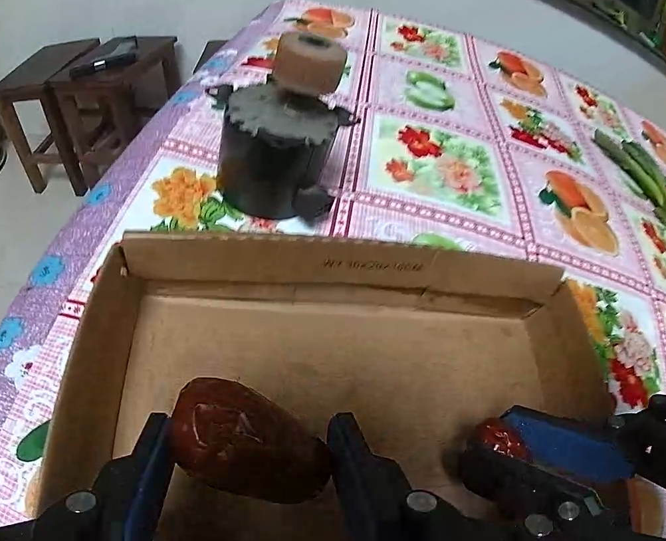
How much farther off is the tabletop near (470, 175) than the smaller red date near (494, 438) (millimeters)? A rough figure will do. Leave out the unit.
149
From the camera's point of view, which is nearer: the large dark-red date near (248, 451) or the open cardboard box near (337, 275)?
large dark-red date
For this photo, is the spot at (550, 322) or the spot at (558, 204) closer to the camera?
spot at (550, 322)
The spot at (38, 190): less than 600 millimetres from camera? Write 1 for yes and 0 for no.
0
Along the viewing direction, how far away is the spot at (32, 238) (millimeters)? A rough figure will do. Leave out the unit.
1087
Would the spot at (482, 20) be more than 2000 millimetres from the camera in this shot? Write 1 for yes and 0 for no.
0
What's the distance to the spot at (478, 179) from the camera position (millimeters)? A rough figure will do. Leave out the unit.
277
